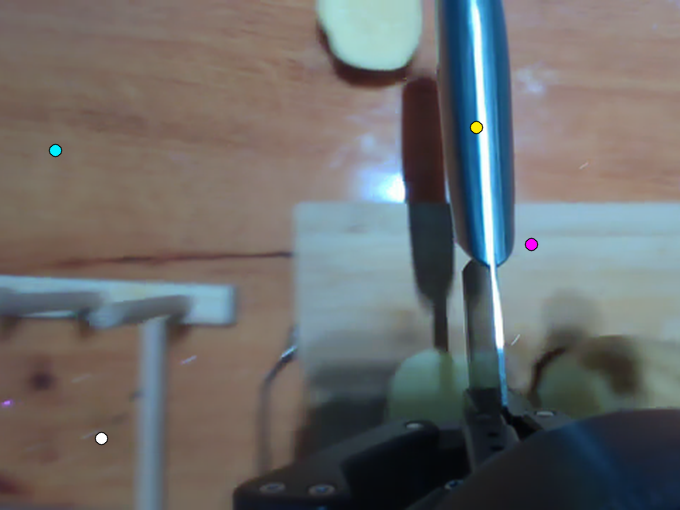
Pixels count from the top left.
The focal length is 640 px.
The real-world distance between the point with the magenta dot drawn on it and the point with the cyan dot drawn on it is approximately 9.9 inches.
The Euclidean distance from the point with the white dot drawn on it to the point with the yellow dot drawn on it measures 10.3 inches.
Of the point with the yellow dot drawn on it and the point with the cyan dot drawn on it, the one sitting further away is the point with the cyan dot drawn on it.
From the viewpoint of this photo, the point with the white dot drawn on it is 13.4 inches away.
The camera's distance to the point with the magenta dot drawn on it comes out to 12.4 inches.
